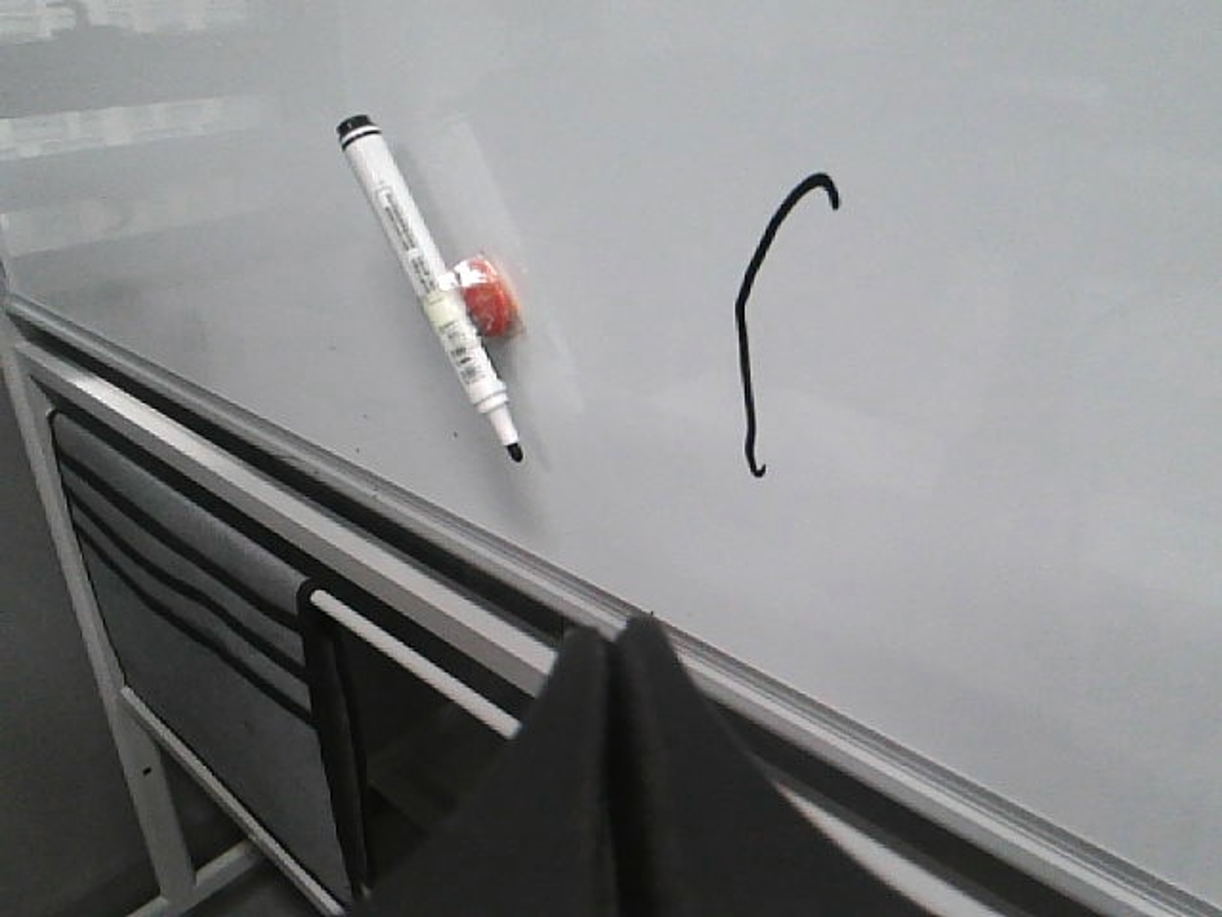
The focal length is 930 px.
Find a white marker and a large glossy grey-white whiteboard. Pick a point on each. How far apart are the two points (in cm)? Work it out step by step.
White marker: at (440, 295), depth ~ 33.9 cm
Large glossy grey-white whiteboard: at (974, 553), depth ~ 25.8 cm
Gap in the image plane ~ 18.3 cm
Depth gap = 33.9 - 25.8 = 8.1 cm
Straight-line distance = sqrt(gap in the image plane**2 + depth gap**2) = sqrt(18.3**2 + 8.1**2) = 20.0 cm
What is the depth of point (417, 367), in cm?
40.9
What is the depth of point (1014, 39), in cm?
21.2
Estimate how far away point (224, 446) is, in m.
0.610
